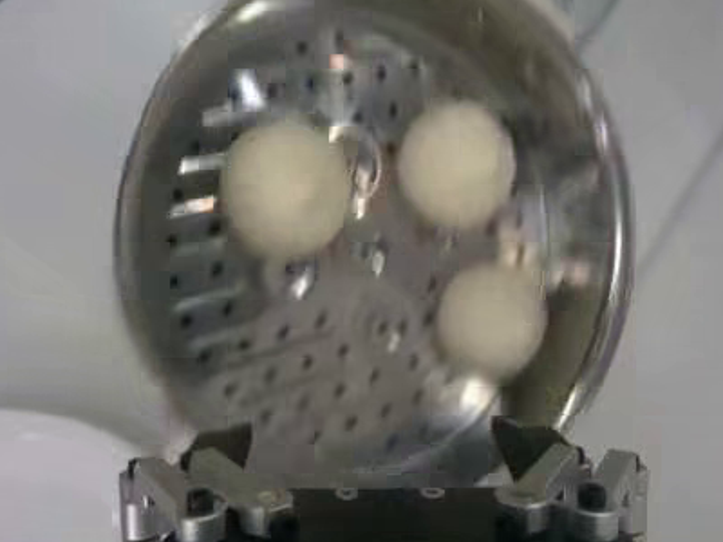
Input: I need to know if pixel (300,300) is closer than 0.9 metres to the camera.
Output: Yes
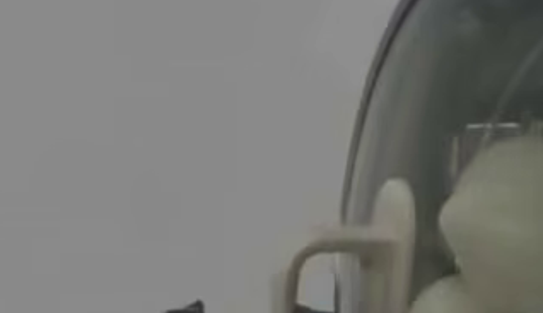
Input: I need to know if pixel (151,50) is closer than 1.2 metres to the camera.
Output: Yes
